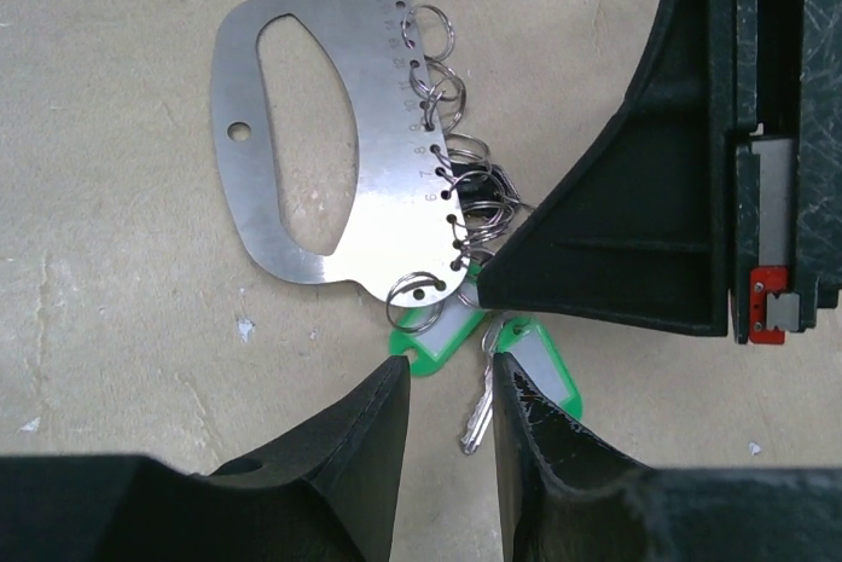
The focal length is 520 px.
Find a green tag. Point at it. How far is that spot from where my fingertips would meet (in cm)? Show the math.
Where the fingertips would meet: pixel (451, 365), depth ~ 14.8 cm
Green tag: pixel (526, 341), depth ~ 19.9 cm
Forward = object depth - fingertip depth = 19.9 - 14.8 = 5.1 cm
Right of the fingertips ~ 2.6 cm
Down from the fingertips ~ 0.0 cm
Straight-line distance = sqrt(forward**2 + right**2 + down**2) = sqrt(5.1**2 + 2.6**2 + 0.0**2) = 5.7 cm
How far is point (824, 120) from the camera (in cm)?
10.2
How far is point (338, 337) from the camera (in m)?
0.183
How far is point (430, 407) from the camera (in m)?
0.186
